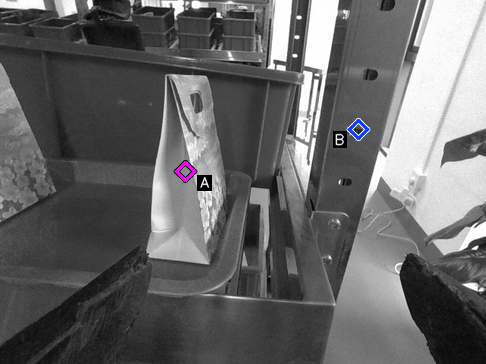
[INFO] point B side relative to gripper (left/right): right
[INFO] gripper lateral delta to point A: left 2.3 inches
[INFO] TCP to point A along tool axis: 5.4 inches
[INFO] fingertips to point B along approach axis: 7.2 inches
